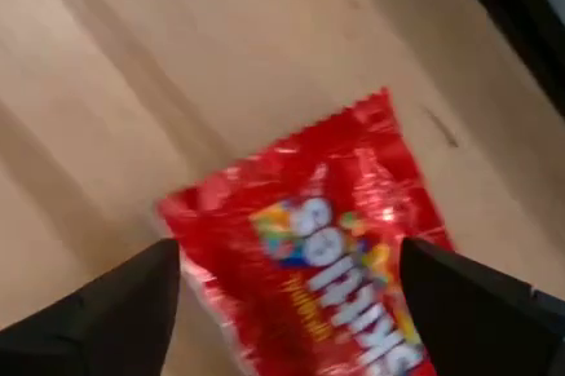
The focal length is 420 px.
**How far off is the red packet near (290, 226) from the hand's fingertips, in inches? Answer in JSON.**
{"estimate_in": 0.4}

